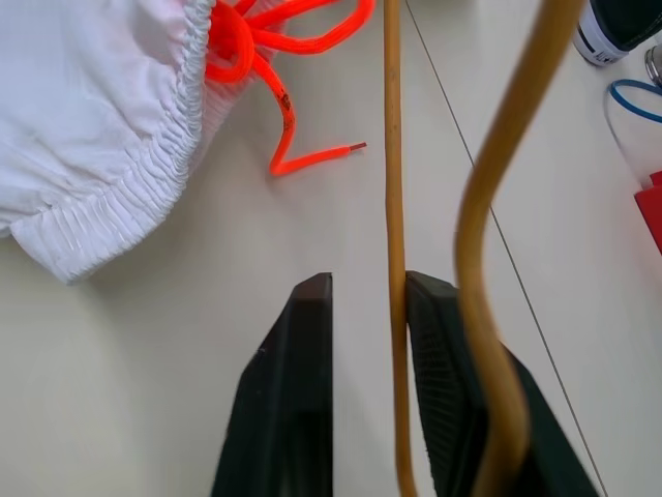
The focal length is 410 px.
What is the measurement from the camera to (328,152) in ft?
0.666

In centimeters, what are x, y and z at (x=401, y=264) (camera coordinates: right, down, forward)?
(1.8, 0.4, 9.6)

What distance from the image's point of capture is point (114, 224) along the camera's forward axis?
0.381 ft

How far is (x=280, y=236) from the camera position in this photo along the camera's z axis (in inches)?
7.18

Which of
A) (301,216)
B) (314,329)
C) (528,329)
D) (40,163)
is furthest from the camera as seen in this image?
(528,329)

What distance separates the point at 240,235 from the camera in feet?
0.567

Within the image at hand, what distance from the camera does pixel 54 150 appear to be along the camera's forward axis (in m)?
0.113

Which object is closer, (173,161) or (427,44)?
(173,161)

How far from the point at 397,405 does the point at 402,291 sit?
0.030 m

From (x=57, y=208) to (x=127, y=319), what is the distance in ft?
0.159

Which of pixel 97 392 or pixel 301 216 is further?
pixel 301 216

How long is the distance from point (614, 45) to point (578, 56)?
0.030 m

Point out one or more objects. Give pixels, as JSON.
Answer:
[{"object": "bright orange drawstring", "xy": [274, 81]}]

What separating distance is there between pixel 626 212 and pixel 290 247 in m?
0.367

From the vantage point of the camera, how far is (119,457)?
138 millimetres

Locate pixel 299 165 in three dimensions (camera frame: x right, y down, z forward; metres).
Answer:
(-0.013, -0.040, 0.195)

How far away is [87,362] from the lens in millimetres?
138

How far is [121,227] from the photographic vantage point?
117 mm
